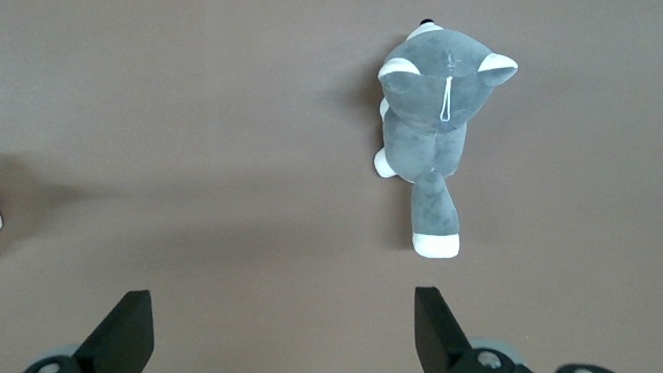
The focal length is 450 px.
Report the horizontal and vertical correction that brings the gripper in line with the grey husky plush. Right: 14cm; up: 9cm
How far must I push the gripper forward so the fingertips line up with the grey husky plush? 29cm
